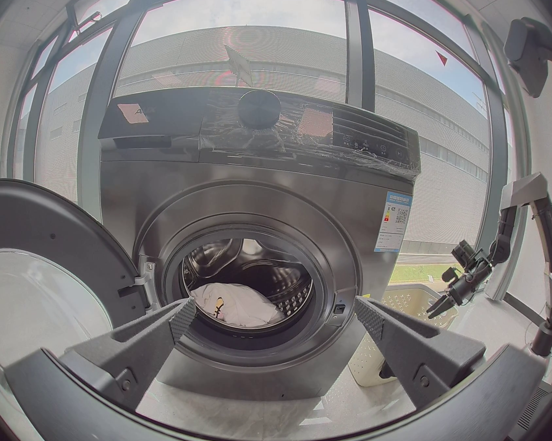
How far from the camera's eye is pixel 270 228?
33.4 cm

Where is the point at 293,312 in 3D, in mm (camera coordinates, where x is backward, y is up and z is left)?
(-537, -314, -62)

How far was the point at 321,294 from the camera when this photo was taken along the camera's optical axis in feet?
1.297

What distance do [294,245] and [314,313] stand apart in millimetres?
218

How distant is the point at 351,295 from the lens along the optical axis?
0.394 metres

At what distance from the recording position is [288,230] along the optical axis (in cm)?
33.8

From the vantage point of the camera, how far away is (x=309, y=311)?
0.484 metres

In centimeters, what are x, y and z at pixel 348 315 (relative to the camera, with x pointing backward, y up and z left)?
(-40.7, -25.9, -19.7)

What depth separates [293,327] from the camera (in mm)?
482

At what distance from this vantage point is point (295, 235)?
13.42 inches

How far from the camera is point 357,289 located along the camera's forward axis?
390 millimetres
